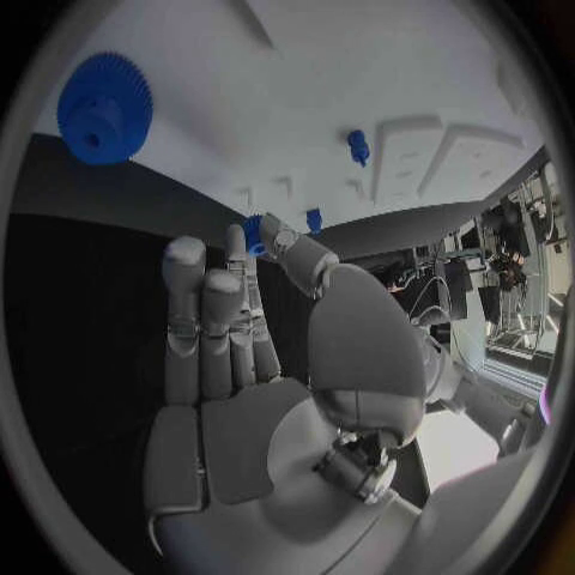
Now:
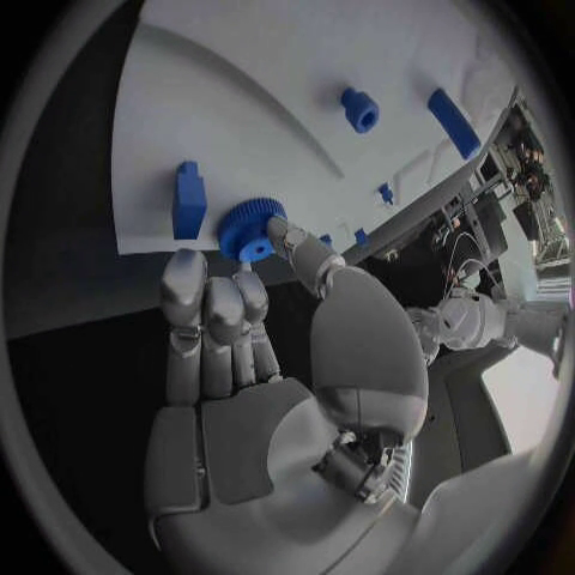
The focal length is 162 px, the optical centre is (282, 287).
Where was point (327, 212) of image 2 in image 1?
[250, 132]
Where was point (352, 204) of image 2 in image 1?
[299, 140]
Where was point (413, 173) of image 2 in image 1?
[409, 142]
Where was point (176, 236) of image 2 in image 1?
moved
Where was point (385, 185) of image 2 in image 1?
[359, 133]
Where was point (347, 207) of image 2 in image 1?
[290, 143]
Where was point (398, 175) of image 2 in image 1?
[384, 128]
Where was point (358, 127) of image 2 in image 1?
moved
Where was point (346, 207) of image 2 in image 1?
[288, 142]
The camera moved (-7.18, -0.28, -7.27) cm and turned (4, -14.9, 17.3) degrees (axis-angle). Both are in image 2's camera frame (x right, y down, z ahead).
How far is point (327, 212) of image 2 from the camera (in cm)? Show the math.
Same point in image 1: (250, 132)
Lens distortion: too large to triangulate
Depth ≈ 17.3 cm
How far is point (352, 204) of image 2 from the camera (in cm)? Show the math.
Same point in image 1: (299, 140)
Lens distortion: too large to triangulate
Depth ≈ 17.6 cm
